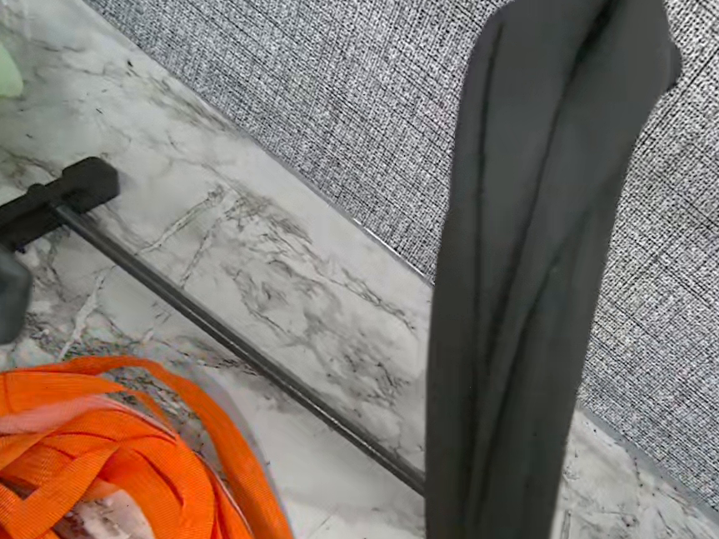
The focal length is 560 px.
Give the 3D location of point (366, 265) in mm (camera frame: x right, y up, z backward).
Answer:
(13, 2, -662)

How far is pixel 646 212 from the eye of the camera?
523 mm

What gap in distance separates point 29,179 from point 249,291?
203 mm

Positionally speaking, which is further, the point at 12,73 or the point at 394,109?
the point at 394,109

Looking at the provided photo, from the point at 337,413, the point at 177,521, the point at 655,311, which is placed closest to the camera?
the point at 177,521

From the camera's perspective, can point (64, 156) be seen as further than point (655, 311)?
Yes

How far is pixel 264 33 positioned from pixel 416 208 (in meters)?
0.237

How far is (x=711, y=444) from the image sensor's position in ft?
1.896

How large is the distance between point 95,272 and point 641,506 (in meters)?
0.589

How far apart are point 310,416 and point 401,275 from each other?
8.60 inches

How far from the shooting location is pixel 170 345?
0.518m

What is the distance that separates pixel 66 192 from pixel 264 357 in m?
0.210

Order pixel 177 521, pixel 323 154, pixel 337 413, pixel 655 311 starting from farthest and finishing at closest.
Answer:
pixel 323 154, pixel 655 311, pixel 337 413, pixel 177 521

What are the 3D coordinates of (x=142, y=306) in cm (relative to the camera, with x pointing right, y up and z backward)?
(-18.0, -3.4, -53.6)

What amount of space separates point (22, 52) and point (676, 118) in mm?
652

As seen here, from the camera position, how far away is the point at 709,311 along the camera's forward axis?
1.715 feet

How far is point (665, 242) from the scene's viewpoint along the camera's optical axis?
523 mm

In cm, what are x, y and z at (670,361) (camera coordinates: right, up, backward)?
(34.9, -9.4, -56.8)

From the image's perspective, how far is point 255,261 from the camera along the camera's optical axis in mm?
611

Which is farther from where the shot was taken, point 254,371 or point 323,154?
point 323,154

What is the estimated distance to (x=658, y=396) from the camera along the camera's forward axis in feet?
1.942

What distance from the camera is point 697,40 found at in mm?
441

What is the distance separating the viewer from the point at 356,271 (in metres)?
0.651
